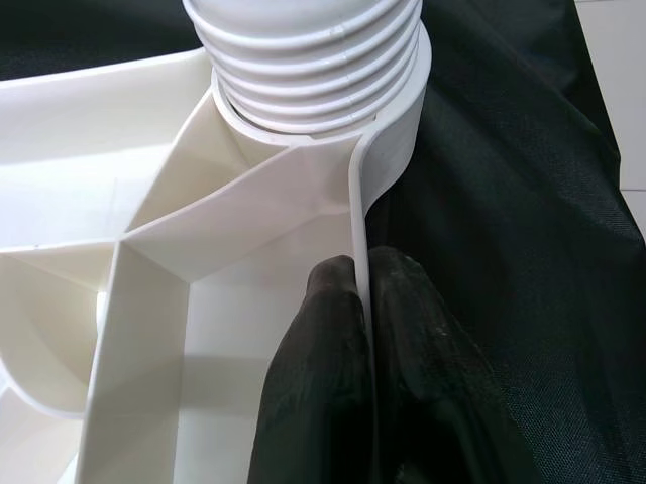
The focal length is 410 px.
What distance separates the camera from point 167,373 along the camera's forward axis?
131mm

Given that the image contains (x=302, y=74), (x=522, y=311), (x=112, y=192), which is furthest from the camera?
(x=112, y=192)

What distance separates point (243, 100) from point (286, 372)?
0.070m

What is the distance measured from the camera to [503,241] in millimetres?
132

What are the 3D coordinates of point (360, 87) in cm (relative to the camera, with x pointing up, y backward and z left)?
(3.4, -9.2, -0.8)

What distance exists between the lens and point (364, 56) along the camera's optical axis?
0.087 metres

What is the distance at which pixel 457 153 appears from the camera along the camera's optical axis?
146 mm

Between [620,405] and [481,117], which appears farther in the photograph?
[481,117]

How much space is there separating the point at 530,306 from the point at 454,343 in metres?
0.076

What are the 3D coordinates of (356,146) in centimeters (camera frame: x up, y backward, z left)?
(2.4, -10.3, -0.7)

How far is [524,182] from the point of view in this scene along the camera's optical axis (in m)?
0.142

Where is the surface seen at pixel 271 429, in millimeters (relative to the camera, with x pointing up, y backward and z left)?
(-26, -57, 8)

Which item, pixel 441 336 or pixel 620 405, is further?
pixel 620 405

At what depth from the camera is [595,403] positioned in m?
0.112

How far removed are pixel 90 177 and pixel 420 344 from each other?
186mm

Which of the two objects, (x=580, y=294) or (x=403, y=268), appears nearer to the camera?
(x=403, y=268)

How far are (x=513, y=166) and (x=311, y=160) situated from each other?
7.8cm

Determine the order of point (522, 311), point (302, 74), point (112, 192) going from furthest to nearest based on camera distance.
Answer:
point (112, 192), point (522, 311), point (302, 74)

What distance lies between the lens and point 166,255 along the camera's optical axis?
137mm

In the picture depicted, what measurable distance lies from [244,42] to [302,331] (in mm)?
60

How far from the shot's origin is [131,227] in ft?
0.442

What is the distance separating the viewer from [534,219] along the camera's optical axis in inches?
5.34
